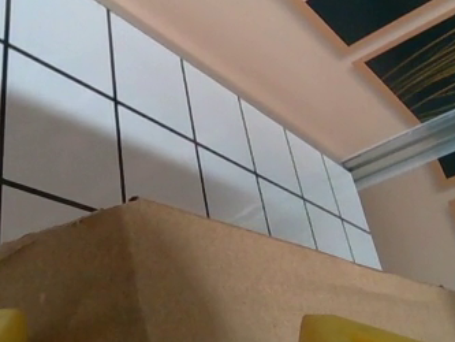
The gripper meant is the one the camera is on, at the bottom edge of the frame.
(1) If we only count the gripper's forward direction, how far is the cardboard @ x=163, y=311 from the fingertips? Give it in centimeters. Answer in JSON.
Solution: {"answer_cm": 1.1}
